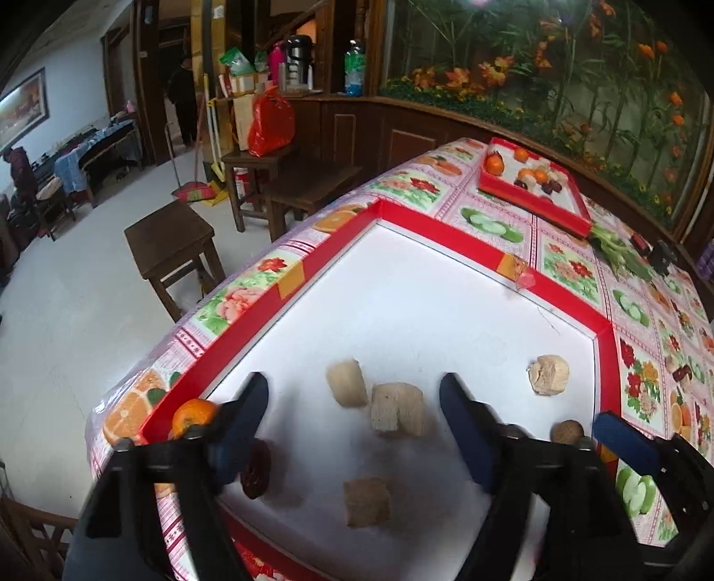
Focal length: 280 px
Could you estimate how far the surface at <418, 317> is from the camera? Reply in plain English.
The distance from the camera to the surface at <418, 317> is 0.167 m.
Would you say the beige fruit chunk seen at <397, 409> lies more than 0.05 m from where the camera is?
Yes.
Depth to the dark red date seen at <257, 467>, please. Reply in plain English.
The z-distance from the camera to the dark red date seen at <257, 467> is 0.095 m.
